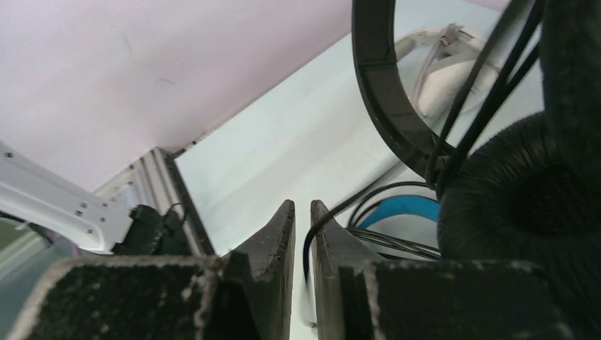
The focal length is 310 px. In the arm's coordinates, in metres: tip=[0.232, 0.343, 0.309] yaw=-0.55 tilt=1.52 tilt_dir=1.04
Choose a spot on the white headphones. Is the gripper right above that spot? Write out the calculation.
White headphones: pixel (456, 44)
Going straight down, the gripper lands at: (384, 318)
Error right in the picture ≈ 0.174 m
Error up in the picture ≈ 0.348 m
Picture right, in the arm's axes = (cos(yaw), sin(yaw)) = (cos(-0.55), sin(-0.55)) = (0.853, -0.523)
Picture up, in the arm's axes = (-sin(yaw), cos(yaw)) = (0.523, 0.853)
Move = error right * picture right + error up * picture up = 0.174 * (0.853, -0.523) + 0.348 * (0.523, 0.853) = (0.330, 0.206) m
Goal = tip + move = (0.232, 0.343) + (0.330, 0.206) = (0.562, 0.549) m
Length of the move = sqrt(0.330^2 + 0.206^2) = 0.389 m
Lined up (within 0.02 m)? 0.389 >= 0.02, so no
